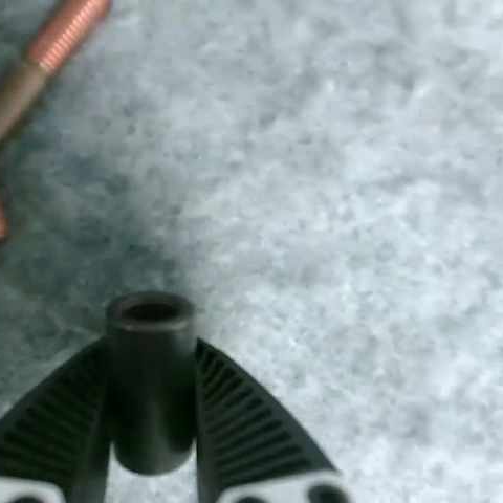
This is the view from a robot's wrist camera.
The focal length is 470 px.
width (the black sleeve @ (x=149, y=403)):
1.8 cm.
physical length of the black sleeve @ (x=149, y=403):
4.0 cm.
